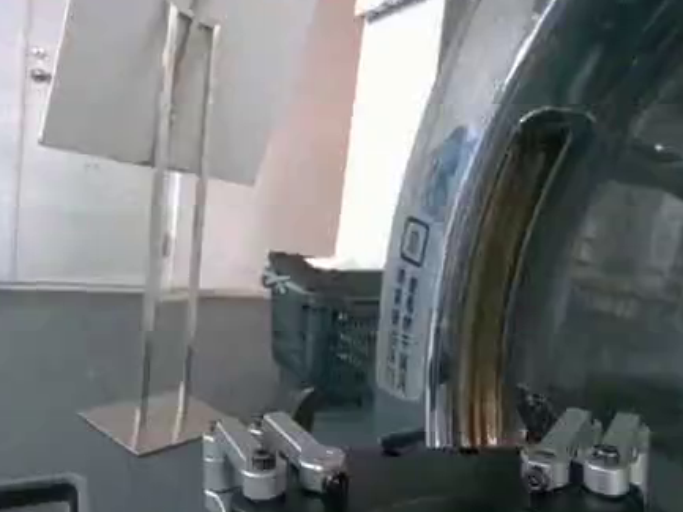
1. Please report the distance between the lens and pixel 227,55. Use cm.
roughly 143.5 cm
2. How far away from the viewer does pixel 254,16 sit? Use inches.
roughly 56.5 in
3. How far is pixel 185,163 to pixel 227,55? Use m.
roughly 0.305 m
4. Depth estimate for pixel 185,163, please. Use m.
roughly 1.421 m
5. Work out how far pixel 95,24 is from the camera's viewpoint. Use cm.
roughly 120.8 cm
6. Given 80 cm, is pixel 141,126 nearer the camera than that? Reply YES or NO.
NO
